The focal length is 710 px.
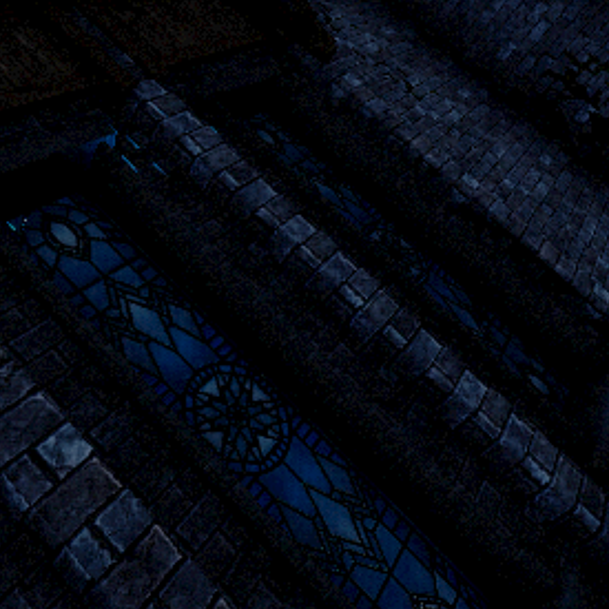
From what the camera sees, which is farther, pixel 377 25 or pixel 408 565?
pixel 377 25

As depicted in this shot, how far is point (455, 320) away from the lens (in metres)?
6.89

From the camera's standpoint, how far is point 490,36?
10.8 metres

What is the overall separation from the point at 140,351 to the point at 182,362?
1.08 feet

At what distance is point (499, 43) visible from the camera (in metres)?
10.8

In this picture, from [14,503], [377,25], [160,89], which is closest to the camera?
[14,503]

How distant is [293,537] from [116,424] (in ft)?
4.67

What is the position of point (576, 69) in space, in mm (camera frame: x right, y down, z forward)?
(4188, -3627, 10462)

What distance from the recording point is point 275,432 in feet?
18.1

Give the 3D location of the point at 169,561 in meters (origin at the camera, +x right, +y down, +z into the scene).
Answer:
(-0.71, 1.27, 4.02)

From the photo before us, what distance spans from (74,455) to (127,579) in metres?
0.68

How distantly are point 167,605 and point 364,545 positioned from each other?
184cm

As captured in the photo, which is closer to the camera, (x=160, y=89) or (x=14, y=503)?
(x=14, y=503)

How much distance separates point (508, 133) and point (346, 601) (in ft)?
25.0

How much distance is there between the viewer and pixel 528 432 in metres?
6.18

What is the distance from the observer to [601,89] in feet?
34.3

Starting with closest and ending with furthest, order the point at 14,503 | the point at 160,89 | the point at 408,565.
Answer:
the point at 14,503 < the point at 408,565 < the point at 160,89

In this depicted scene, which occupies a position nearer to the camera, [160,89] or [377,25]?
[160,89]

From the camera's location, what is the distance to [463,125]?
9.69 metres

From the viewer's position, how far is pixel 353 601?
5.07 meters

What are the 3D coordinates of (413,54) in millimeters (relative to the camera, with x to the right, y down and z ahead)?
(1691, -3894, 10456)

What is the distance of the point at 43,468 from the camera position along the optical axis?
12.9 ft

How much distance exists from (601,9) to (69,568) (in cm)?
994
